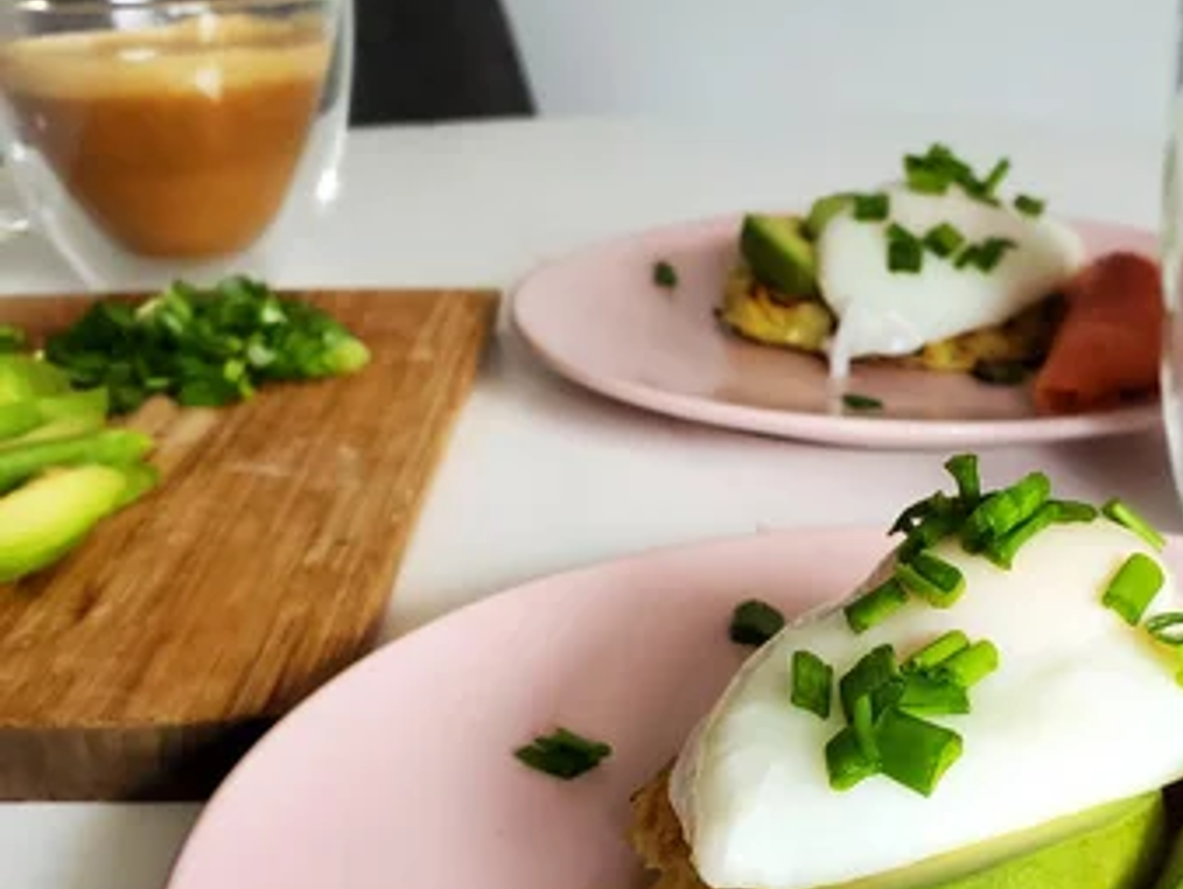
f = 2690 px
depth difference (pixel [859, 348] farther than pixel [985, 855]) (cm)	38
the pink plate near [768, 383] depth estimate (cm)	96
farther from camera (the smoked salmon slice near [1104, 337] vs pixel [782, 845])	smoked salmon slice near [1104, 337]
the pink plate near [768, 383] → the smoked salmon slice near [1104, 337] length (cm)	12
pixel [579, 866] camera depth (cm)	66
